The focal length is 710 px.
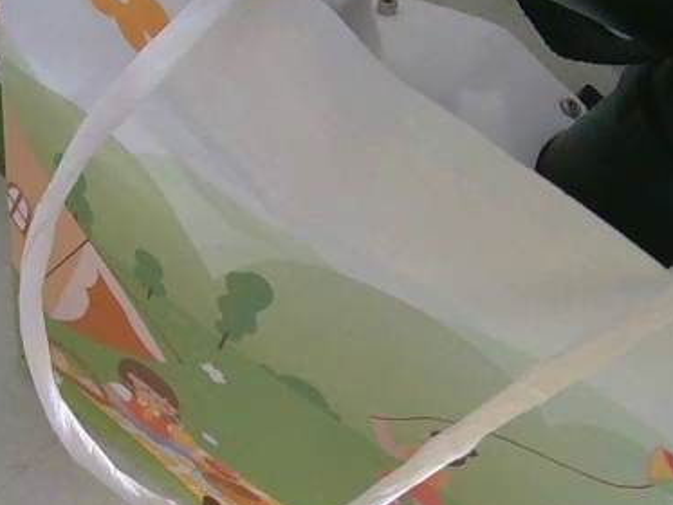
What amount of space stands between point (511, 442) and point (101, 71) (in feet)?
0.35

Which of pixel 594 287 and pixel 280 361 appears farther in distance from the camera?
pixel 280 361

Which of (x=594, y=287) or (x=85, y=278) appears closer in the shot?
(x=594, y=287)

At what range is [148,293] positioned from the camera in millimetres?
182

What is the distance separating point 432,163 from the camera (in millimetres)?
104

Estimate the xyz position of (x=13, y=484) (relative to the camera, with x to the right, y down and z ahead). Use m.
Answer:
(-0.141, 0.101, 0.291)

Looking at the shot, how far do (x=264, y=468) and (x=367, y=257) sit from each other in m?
0.11

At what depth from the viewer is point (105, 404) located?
27.1 cm

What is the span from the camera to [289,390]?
17.1 cm

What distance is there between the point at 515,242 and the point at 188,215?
71 millimetres

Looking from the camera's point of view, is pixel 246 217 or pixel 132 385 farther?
pixel 132 385

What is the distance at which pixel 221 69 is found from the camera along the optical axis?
0.12 metres

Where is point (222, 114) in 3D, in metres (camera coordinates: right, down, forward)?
(-0.019, -0.023, 0.121)

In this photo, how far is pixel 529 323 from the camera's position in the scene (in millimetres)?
113

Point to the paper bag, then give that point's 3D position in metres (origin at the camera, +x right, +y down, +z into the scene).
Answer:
(424, 334), at (0.016, 0.015, 0.128)

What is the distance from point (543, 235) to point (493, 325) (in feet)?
0.07

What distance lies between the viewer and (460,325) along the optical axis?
121mm

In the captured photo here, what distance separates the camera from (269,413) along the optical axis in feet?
0.61
